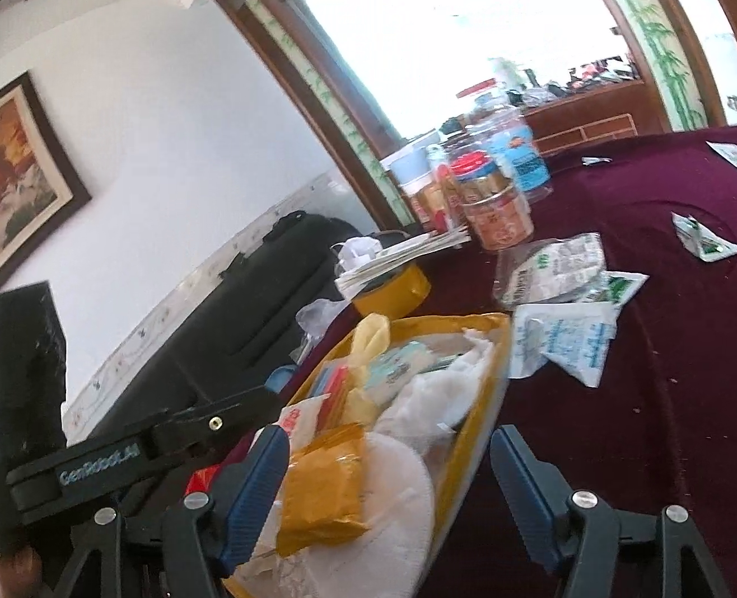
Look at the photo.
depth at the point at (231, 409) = 0.132m
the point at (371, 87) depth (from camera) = 1.545m
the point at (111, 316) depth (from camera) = 1.120m
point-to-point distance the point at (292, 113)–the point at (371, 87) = 0.443m
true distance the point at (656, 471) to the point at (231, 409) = 0.229m
